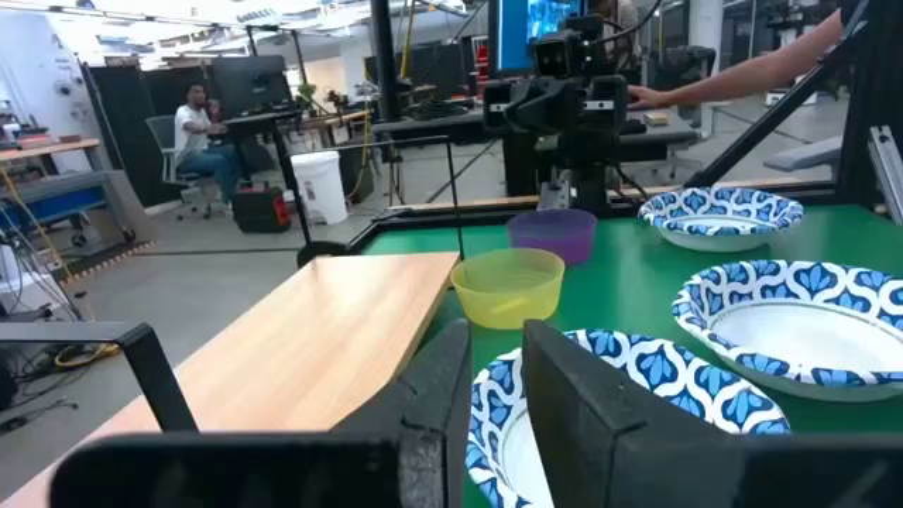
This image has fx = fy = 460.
Whether the shelf board at (326, 332) is to the gripper's right.
No
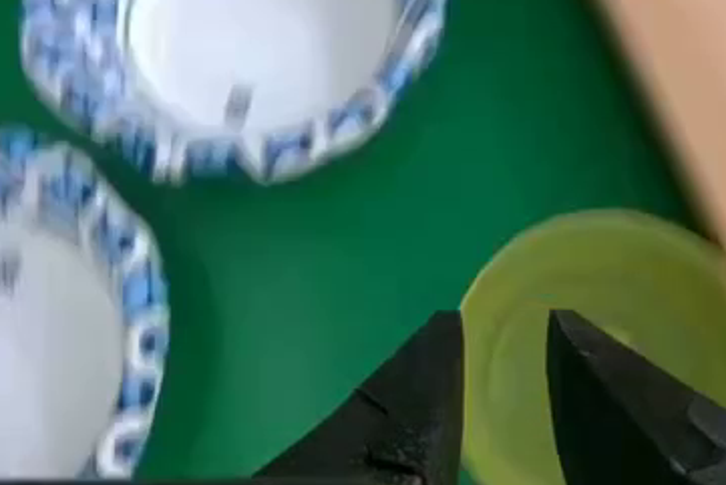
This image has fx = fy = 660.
Whether the yellow-green bowl at (658, 308) is to the gripper's right.
Yes
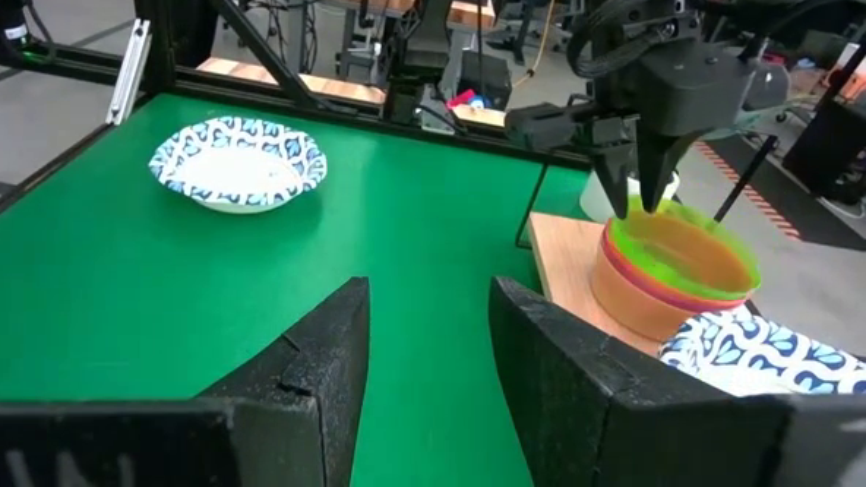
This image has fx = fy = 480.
Whether the orange bowl at (638, 304) is to the gripper's right.
Yes
